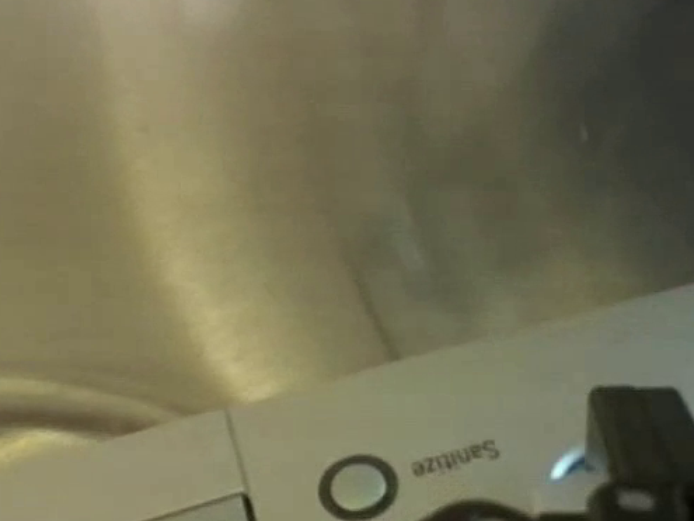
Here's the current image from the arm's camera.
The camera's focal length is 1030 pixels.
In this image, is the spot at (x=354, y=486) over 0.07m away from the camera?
Yes.
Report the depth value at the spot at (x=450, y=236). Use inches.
The spot at (x=450, y=236) sits about 9.8in away.
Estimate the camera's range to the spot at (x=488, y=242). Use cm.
24.5cm from the camera.
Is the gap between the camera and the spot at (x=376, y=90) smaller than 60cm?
Yes.
